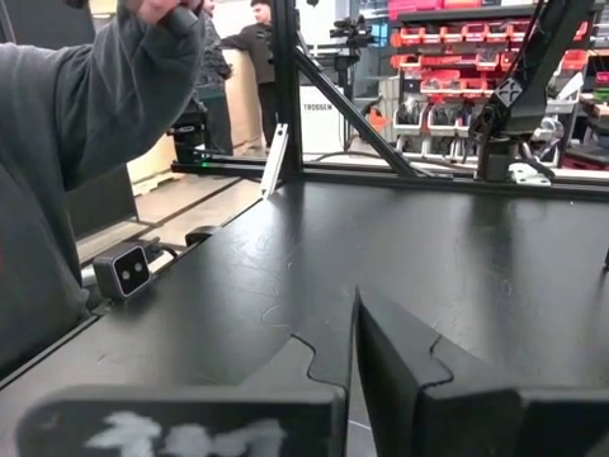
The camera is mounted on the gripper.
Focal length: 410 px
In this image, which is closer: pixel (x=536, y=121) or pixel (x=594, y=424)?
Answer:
pixel (x=594, y=424)
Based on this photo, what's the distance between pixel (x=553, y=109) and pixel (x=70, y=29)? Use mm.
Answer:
2587
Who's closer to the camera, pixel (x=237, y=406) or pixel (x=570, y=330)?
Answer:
pixel (x=237, y=406)
